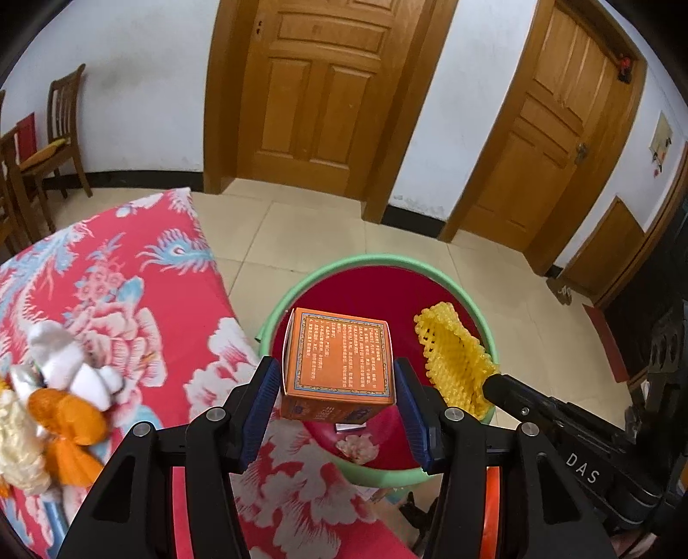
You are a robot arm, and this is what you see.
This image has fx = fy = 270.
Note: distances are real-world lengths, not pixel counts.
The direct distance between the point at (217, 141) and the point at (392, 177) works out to 0.888 m.
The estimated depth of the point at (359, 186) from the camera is 1.446 m.
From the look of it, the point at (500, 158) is 1.175 m from the camera.
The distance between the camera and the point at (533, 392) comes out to 0.122 m.
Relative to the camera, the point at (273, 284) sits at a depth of 0.972 m.
